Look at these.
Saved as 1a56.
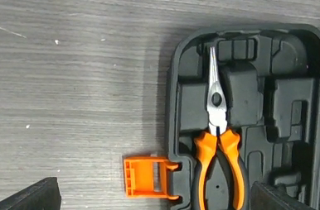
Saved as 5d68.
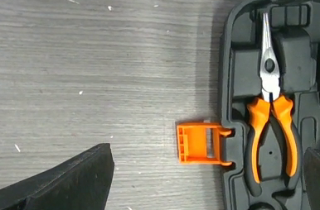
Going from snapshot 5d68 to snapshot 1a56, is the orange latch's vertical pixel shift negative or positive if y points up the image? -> Negative.
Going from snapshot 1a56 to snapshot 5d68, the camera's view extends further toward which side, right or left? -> Left.
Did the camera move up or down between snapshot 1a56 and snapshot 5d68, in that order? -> Down.
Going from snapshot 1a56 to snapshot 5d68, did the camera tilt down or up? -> Down.
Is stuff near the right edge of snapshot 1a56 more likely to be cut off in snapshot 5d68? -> Yes.
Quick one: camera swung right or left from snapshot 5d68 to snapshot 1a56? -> Right.
